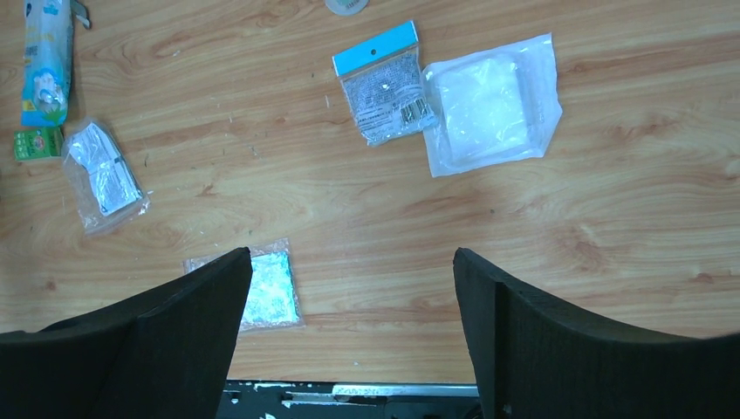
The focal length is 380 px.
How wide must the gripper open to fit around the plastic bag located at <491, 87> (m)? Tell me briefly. It's about 0.090 metres across.
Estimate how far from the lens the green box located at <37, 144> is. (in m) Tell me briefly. Approximately 0.428 metres.
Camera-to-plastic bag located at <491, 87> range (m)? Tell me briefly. The depth is 0.294 metres.
